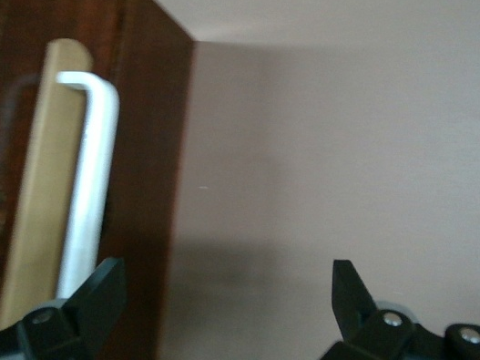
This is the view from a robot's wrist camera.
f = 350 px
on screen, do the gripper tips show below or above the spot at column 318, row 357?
In the picture, the gripper tips are above the spot at column 318, row 357.
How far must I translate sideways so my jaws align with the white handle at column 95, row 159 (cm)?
7.0 cm to the left.
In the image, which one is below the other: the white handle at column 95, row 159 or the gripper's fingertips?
The gripper's fingertips appear below the white handle at column 95, row 159 in the image.
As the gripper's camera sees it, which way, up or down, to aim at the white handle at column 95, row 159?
Looks like up.
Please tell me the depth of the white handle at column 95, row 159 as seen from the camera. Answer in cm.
It's about 18.2 cm away.
